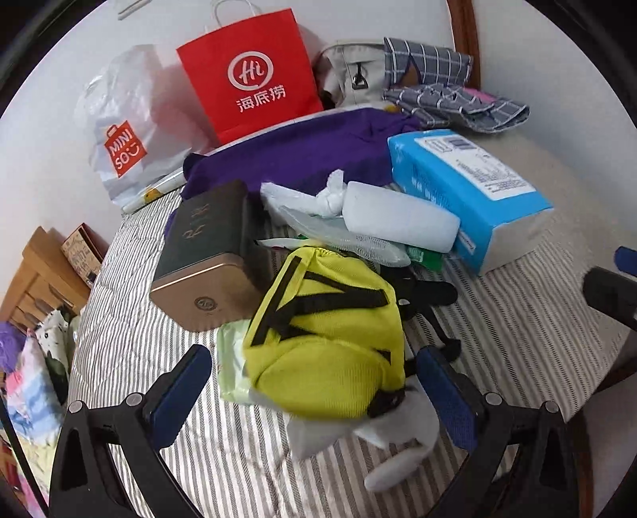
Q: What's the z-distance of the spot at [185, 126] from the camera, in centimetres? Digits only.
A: 37.6
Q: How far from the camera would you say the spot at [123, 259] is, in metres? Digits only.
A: 0.319
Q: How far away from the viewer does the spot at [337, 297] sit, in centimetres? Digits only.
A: 13.1
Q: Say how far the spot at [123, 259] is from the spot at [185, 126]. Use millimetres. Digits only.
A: 287
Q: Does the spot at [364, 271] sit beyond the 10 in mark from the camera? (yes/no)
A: No.
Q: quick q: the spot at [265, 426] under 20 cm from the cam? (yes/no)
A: Yes.
